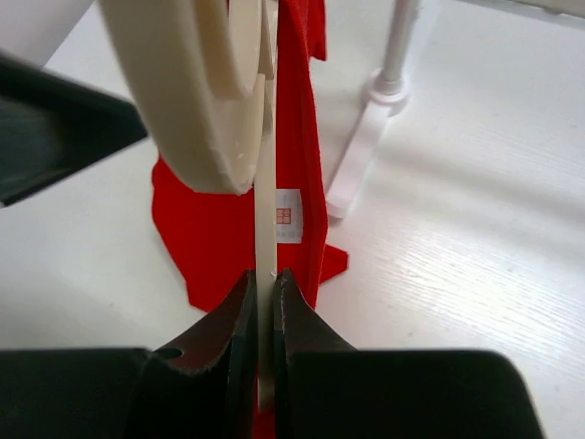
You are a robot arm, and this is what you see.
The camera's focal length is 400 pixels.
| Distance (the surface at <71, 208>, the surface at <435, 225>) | 46.7 centimetres |
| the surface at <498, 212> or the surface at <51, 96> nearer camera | the surface at <51, 96> |
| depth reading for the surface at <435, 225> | 46.1 centimetres |
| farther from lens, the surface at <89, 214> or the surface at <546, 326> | the surface at <89, 214> |
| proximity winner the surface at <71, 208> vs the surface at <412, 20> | the surface at <412, 20> |
